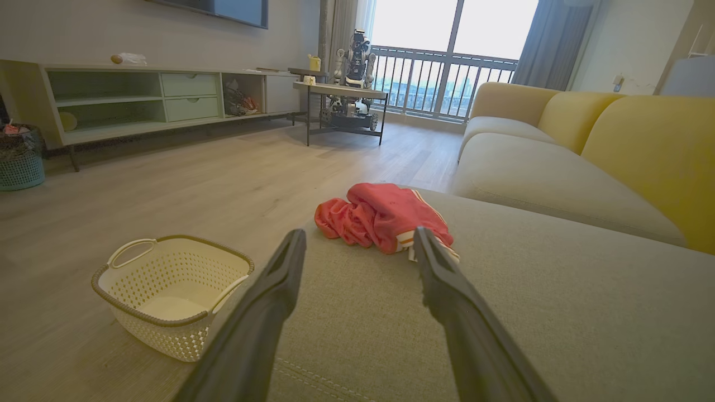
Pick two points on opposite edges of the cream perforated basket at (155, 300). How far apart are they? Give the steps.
Actual size ~ 25.2 cm
Endpoints: (134, 335), (194, 237)
Apparent size = sqrt((194 - 134)**2 + (335 - 237)**2) = 115 px
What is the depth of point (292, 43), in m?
3.082
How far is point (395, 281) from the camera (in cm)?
31.3
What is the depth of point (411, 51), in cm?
383.3
